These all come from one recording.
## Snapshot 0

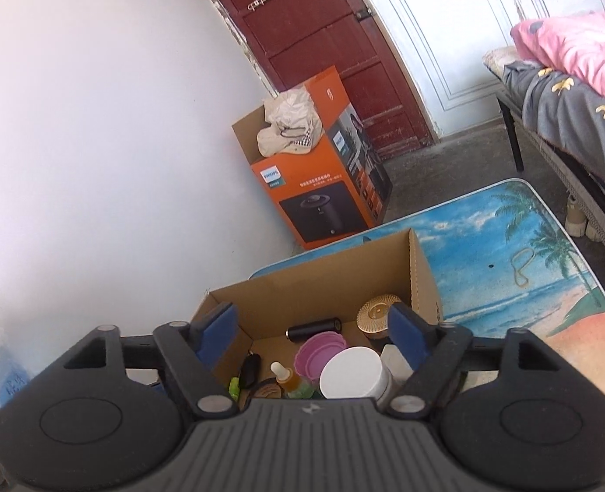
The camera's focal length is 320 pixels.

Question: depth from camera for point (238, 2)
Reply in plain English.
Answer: 1.68 m from the camera.

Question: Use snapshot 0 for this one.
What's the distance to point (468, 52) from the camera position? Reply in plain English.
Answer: Approximately 1.50 m.

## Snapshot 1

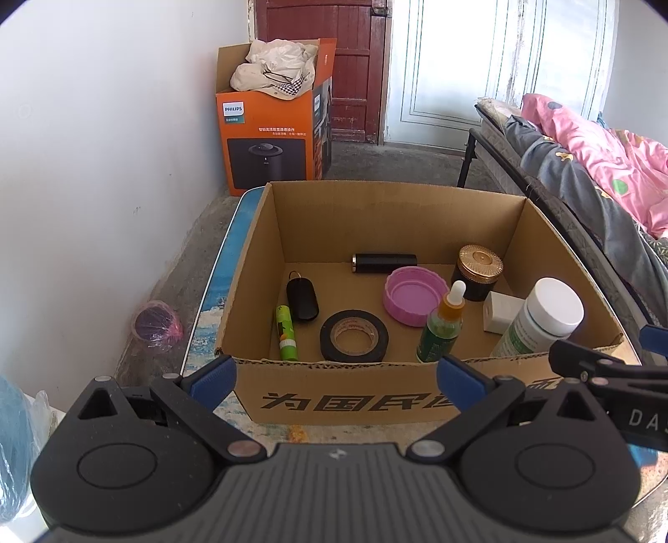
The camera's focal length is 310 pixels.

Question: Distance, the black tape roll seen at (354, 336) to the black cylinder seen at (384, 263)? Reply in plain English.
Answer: ~0.11 m

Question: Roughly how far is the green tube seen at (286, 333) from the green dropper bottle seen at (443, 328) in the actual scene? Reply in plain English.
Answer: Around 0.15 m, point to point.

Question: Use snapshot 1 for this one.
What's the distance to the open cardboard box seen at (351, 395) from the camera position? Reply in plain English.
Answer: I'd estimate 0.20 m.

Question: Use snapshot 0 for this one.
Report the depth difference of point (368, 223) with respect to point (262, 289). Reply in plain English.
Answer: Roughly 1.04 m.

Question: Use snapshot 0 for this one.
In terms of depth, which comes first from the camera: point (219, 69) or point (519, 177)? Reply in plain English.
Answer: Point (519, 177) is the nearer one.

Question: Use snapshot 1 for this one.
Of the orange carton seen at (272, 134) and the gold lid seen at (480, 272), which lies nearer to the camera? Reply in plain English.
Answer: The gold lid is closest.

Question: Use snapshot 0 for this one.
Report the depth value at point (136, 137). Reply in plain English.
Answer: 1.10 m or so.

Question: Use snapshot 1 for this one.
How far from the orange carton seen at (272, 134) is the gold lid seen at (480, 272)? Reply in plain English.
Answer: Roughly 1.16 m in a straight line.

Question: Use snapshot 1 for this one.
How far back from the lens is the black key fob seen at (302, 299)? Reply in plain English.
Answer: It's about 0.34 m away.

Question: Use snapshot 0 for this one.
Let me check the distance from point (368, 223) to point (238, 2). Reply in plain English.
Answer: 1.65 m

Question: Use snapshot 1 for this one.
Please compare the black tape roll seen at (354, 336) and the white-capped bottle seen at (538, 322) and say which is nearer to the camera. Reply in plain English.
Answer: The white-capped bottle, I think.

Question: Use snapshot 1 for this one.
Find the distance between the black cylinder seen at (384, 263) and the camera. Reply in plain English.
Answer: About 0.37 m from the camera.

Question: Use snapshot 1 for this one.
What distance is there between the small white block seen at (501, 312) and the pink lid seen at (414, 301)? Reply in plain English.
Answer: Around 0.10 m.

